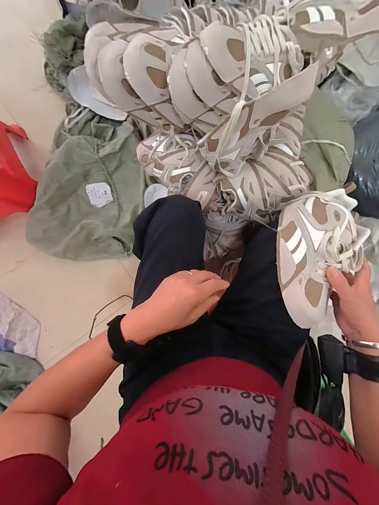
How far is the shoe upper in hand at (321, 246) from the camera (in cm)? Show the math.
Opposite edges: (312, 191), (312, 327)
Physical span ≈ 24.0 cm
Span in pixels = 327 - 191 = 136 px
Focal length ≈ 190 px
Depth = focal length * physical span / span in pixels = 190 * 24.0 / 136 = 33.5 cm
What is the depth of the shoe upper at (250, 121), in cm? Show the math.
Opposite edges: (211, 167), (317, 63)
Physical span ≈ 26.6 cm
Span in pixels = sqrt((317 - 211)^2 + (167 - 63)^2) = 148 px
Depth = focal length * physical span / span in pixels = 190 * 26.6 / 148 = 34.1 cm
